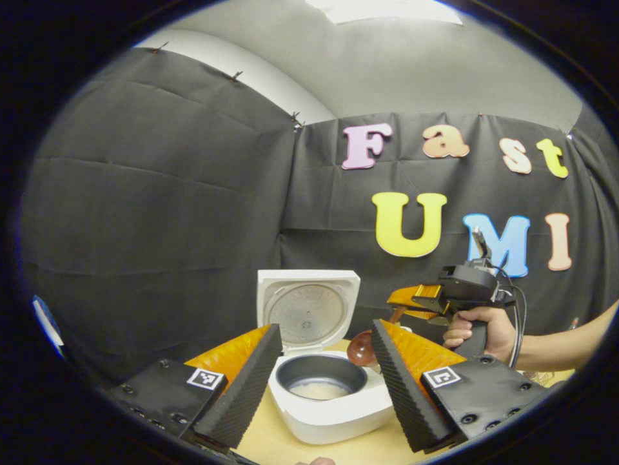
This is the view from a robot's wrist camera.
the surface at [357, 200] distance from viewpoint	41.0 inches.
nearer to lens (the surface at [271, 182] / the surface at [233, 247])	The surface at [233, 247].
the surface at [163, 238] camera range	25.7 inches.
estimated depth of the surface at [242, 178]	38.9 inches.
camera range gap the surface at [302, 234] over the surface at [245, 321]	8.2 inches.
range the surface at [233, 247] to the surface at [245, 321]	17.2 inches.
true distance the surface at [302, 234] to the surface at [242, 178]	18.8 inches.
